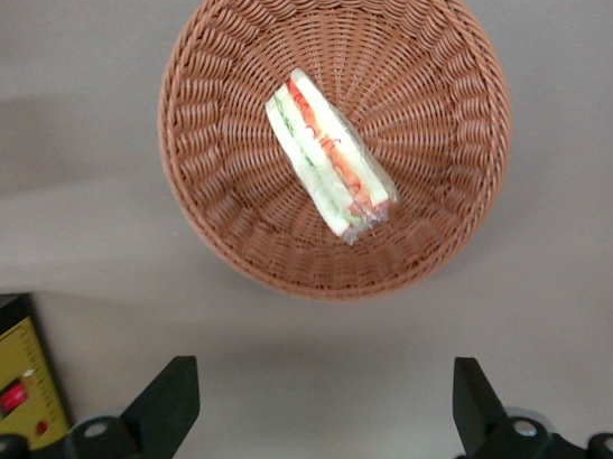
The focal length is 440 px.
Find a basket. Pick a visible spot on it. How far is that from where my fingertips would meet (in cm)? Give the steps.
Where the fingertips would meet: pixel (329, 363), depth ≈ 16.3 cm
Basket: pixel (389, 44), depth ≈ 37.5 cm
Forward = object depth - fingertip depth = 37.5 - 16.3 = 21.2 cm
Right of the fingertips ≈ 3.6 cm
Down from the fingertips ≈ -20.8 cm
Distance = sqrt(forward^2 + right^2 + down^2) = sqrt(21.2^2 + 3.6^2 + (-20.8)^2) = 29.9 cm
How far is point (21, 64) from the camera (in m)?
0.393
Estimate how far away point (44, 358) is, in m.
0.474
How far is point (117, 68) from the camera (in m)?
0.394
